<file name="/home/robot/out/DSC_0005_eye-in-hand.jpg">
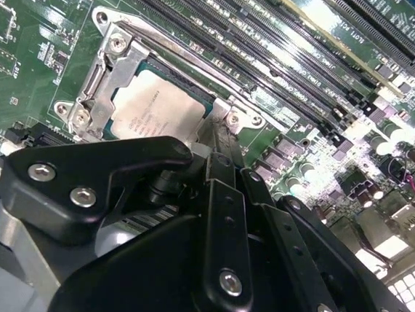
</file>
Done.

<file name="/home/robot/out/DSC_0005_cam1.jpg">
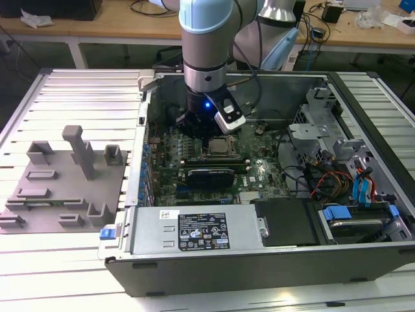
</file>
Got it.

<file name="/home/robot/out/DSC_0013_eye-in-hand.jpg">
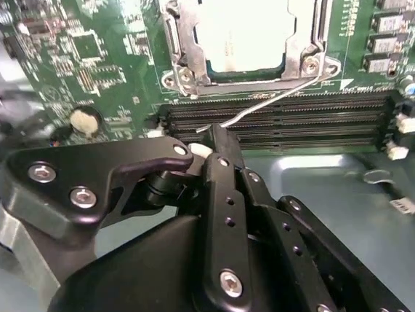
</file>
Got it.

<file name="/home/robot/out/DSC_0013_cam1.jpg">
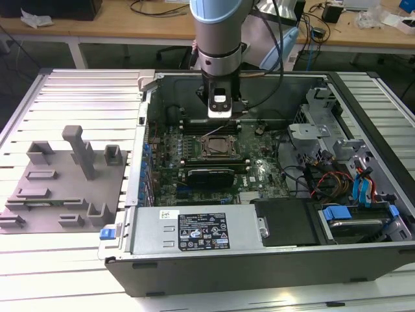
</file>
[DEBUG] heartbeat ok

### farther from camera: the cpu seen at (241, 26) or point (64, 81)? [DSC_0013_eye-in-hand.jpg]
Point (64, 81)

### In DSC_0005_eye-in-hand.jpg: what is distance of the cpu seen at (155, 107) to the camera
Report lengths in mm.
152 mm

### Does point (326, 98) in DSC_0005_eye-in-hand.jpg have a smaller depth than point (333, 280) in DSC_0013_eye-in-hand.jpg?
No

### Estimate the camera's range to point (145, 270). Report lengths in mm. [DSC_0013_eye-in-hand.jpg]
64 mm

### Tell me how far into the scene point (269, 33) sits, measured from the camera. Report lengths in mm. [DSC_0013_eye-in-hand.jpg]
148 mm

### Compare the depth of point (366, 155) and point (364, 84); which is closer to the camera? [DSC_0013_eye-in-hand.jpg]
Point (364, 84)

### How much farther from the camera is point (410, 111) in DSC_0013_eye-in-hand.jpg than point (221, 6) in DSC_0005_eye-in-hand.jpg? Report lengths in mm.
21 mm

